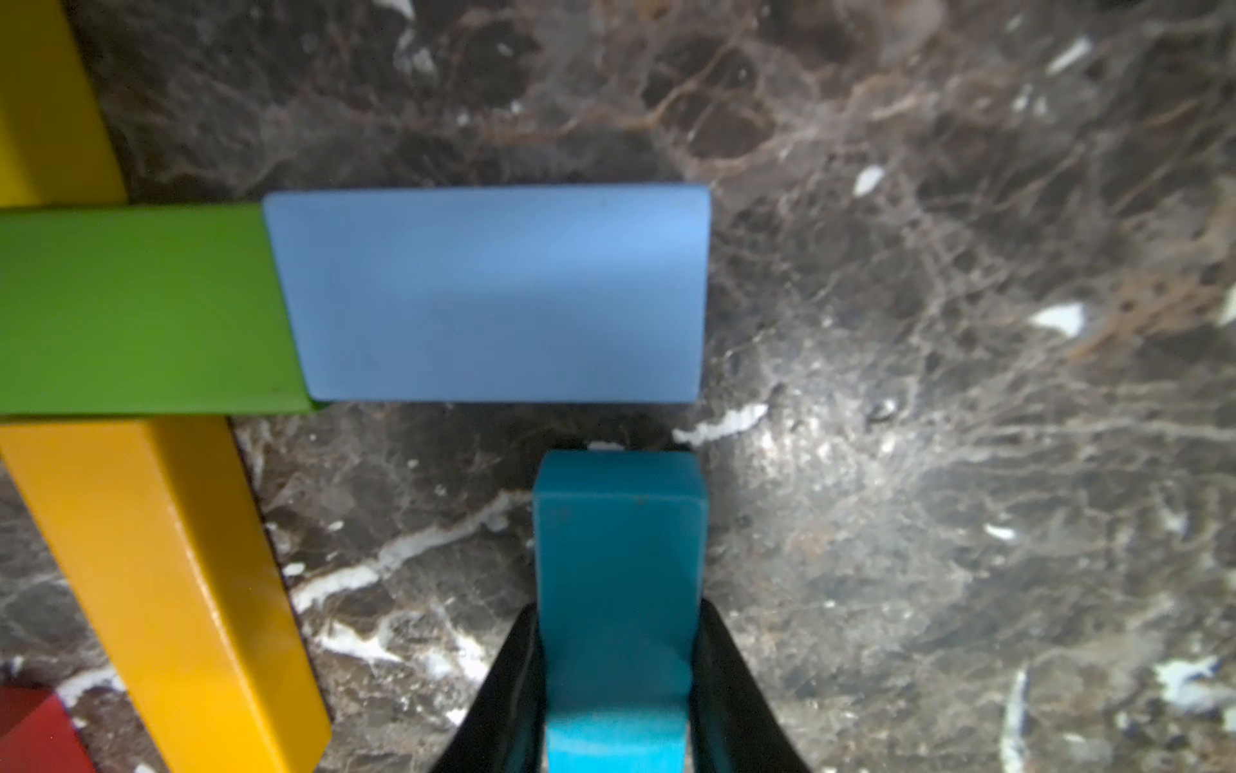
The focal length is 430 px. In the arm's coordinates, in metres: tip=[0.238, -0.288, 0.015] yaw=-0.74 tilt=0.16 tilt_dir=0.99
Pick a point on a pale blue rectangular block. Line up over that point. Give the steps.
Pale blue rectangular block: at (487, 294)
Spot straight below the gripper: (607, 620)
Error right in the picture ≈ -0.016 m
Error up in the picture ≈ 0.068 m
Picture right, in the arm's axes = (cos(yaw), sin(yaw)) = (cos(-0.74), sin(-0.74)) = (0.738, -0.674)
Picture up, in the arm's axes = (-sin(yaw), cos(yaw)) = (0.674, 0.738)
Move = error right × picture right + error up × picture up = -0.016 × (0.738, -0.674) + 0.068 × (0.674, 0.738) = (0.034, 0.061) m
Target = tip + move = (0.238, -0.288) + (0.034, 0.061) = (0.272, -0.227) m
Distance to move = √(0.034² + 0.061²) = 0.070 m
Already lined up (within 0.02 m)? 0.070 ≥ 0.02, so no
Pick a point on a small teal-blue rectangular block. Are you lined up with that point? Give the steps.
Small teal-blue rectangular block: at (619, 523)
Spot straight below the gripper: (607, 620)
Error right in the picture ≈ 0.002 m
Error up in the picture ≈ 0.033 m
Picture right, in the arm's axes = (cos(yaw), sin(yaw)) = (cos(-0.74), sin(-0.74)) = (0.738, -0.674)
Picture up, in the arm's axes = (-sin(yaw), cos(yaw)) = (0.674, 0.738)
Move = error right × picture right + error up × picture up = 0.002 × (0.738, -0.674) + 0.033 × (0.674, 0.738) = (0.024, 0.023) m
Target = tip + move = (0.238, -0.288) + (0.024, 0.023) = (0.262, -0.265) m
Distance to move = √(0.024² + 0.023²) = 0.033 m
Lined up (within 0.02 m)? 0.033 ≥ 0.02, so no
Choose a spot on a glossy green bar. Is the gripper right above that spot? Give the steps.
Glossy green bar: at (140, 307)
Spot straight below the gripper: (607, 620)
Error right in the picture ≈ -0.068 m
Error up in the picture ≈ 0.067 m
Picture right, in the arm's axes = (cos(yaw), sin(yaw)) = (cos(-0.74), sin(-0.74)) = (0.738, -0.674)
Picture up, in the arm's axes = (-sin(yaw), cos(yaw)) = (0.674, 0.738)
Move = error right × picture right + error up × picture up = -0.068 × (0.738, -0.674) + 0.067 × (0.674, 0.738) = (-0.005, 0.095) m
Target = tip + move = (0.238, -0.288) + (-0.005, 0.095) = (0.233, -0.193) m
Distance to move = √((-0.005)² + 0.095²) = 0.095 m
Lined up (within 0.02 m)? 0.095 ≥ 0.02, so no
